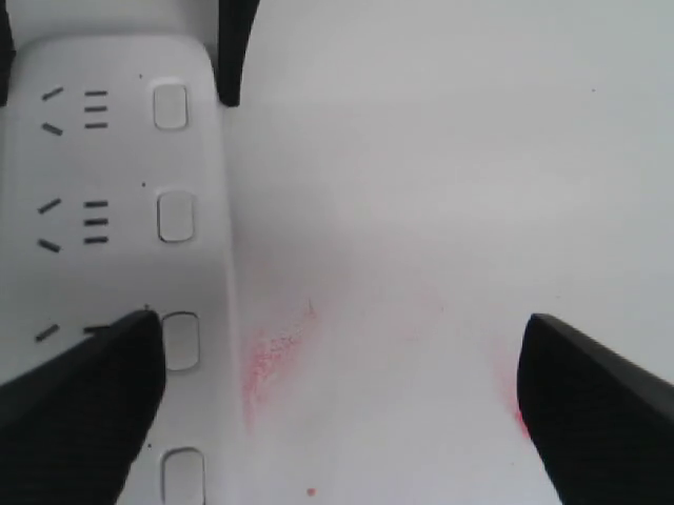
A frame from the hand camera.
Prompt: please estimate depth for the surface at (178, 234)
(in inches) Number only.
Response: 6.9

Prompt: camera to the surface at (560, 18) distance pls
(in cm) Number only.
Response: 24.9

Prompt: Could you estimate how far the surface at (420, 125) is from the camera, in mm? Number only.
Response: 227

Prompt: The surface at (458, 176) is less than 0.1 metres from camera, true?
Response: Nope

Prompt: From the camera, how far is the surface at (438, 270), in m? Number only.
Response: 0.212

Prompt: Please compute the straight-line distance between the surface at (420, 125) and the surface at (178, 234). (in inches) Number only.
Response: 4.5

